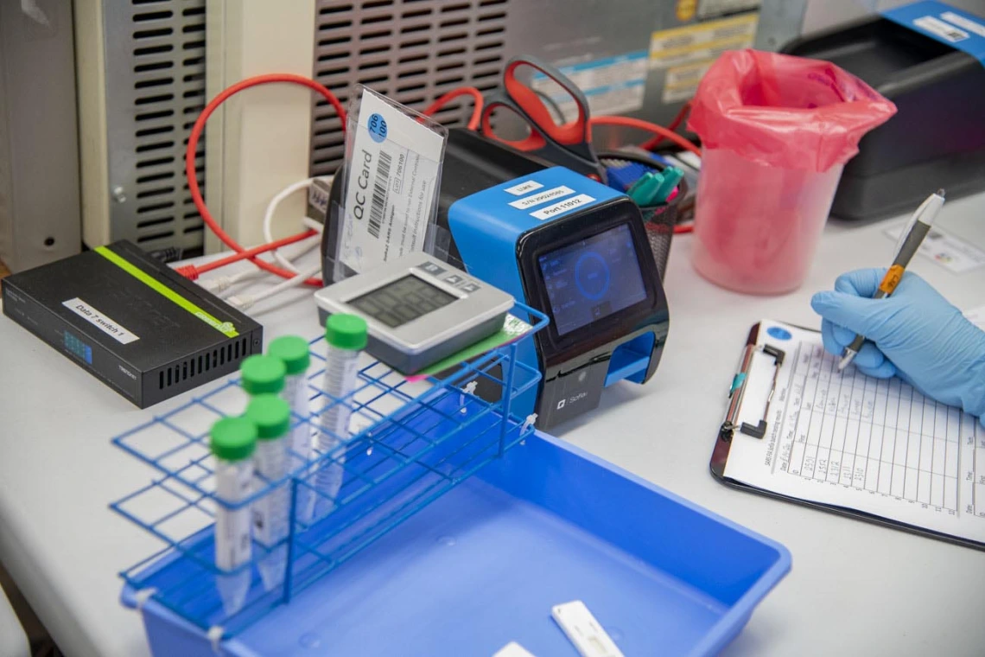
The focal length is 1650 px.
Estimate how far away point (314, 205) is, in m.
1.192
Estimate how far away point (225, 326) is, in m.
1.045
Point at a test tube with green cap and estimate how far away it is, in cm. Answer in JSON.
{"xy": [335, 390], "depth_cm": 85.4}
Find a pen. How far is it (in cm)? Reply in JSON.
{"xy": [901, 260], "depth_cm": 111.1}
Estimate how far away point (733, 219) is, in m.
1.197
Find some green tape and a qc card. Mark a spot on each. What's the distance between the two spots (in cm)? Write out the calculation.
Green tape: at (168, 292), depth ≈ 106.9 cm
Qc card: at (388, 181), depth ≈ 100.5 cm
Offset in the image plane ≈ 16.1 cm
Depth offset = 106.9 - 100.5 = 6.4 cm
Total distance = sqrt(offset in the image plane^2 + depth offset^2) = sqrt(16.1^2 + 6.4^2) = 17.3 cm
